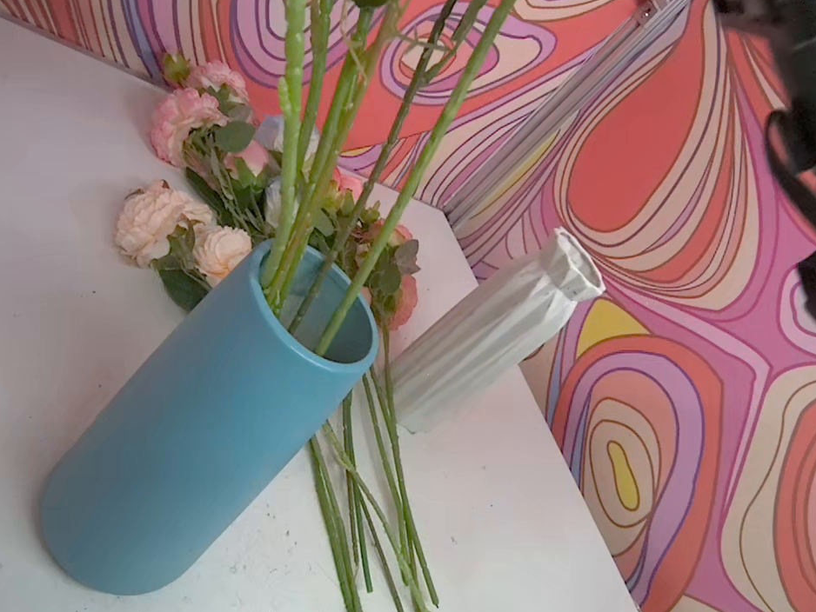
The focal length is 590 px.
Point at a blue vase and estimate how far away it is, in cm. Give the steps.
Pixel: (230, 394)
Endpoints: (141, 368), (266, 484)
Apparent size = √((266 − 141)² + (484 − 368)²) = 171 px
Physical size ≈ 7.9 cm
Depth = focal length × physical size ÷ apparent size = 590 × 7.9 ÷ 171 = 27.3 cm
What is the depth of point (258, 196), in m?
0.609
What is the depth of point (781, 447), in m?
0.712
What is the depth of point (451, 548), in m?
0.568
